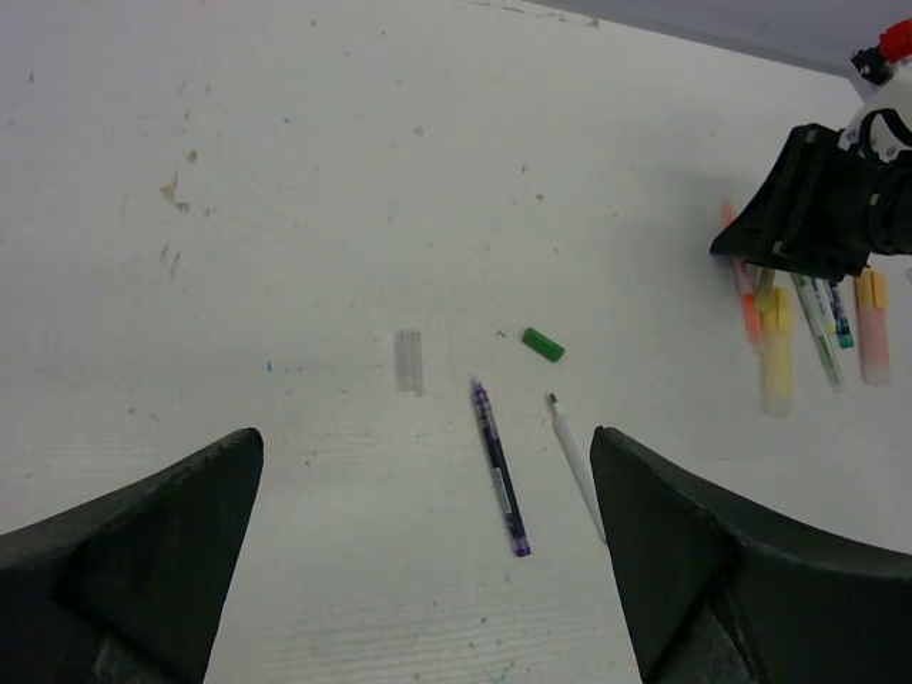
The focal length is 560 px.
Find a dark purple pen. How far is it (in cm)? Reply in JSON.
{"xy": [479, 398], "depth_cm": 37.5}
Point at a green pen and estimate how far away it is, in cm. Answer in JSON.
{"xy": [805, 298], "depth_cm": 51.3}
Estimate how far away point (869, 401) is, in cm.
50.8
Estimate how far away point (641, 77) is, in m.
0.533
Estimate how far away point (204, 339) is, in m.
0.334
